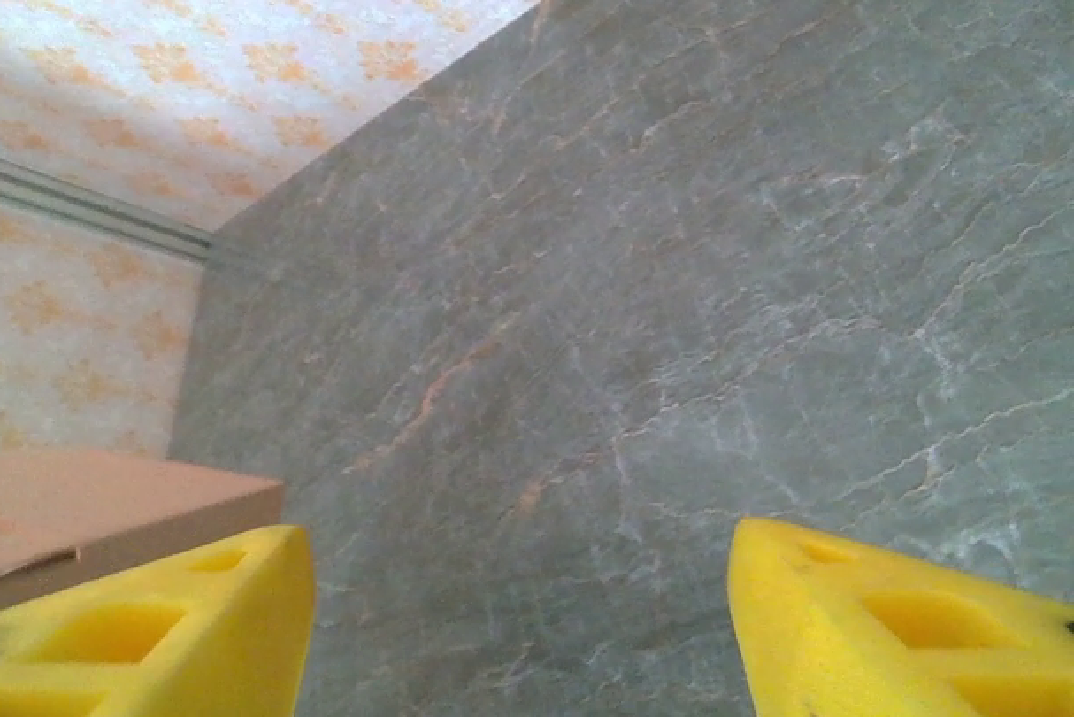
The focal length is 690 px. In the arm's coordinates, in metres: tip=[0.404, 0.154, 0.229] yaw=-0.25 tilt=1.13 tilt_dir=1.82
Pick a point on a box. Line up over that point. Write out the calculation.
Box: pixel (38, 523)
Going straight down, the gripper lands at: (969, 598)
Gap right in the image ≈ -0.149 m
Gap up in the image ≈ 0.015 m
Image right, in the arm's axes = (cos(yaw), sin(yaw)) = (cos(-0.25), sin(-0.25)) = (0.969, -0.247)
Image up, in the arm's axes = (-sin(yaw), cos(yaw)) = (0.247, 0.969)
Move = gap right × image right + gap up × image up = -0.149 × (0.969, -0.247) + 0.015 × (0.247, 0.969) = (-0.141, 0.051) m
New position = tip + move = (0.404, 0.154) + (-0.141, 0.051) = (0.263, 0.205) m
Length of the move = √((-0.141)² + 0.051²) = 0.150 m
Lined up to begin with (within 0.02 m)? 0.150 ≥ 0.02, so no
